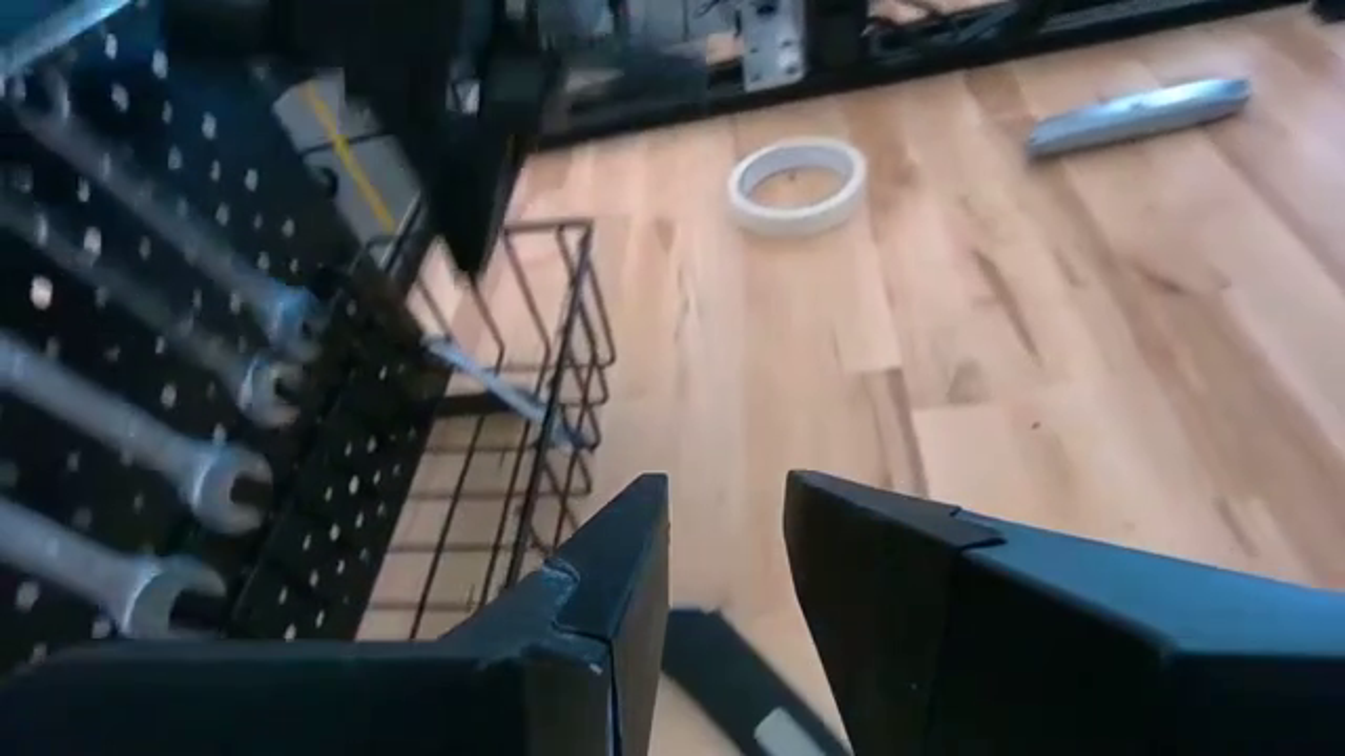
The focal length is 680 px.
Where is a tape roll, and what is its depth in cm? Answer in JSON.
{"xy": [795, 154], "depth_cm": 52.9}
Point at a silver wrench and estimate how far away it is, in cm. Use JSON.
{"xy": [286, 313], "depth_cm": 30.5}
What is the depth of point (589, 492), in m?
0.38
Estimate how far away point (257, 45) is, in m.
0.23
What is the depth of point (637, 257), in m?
0.51
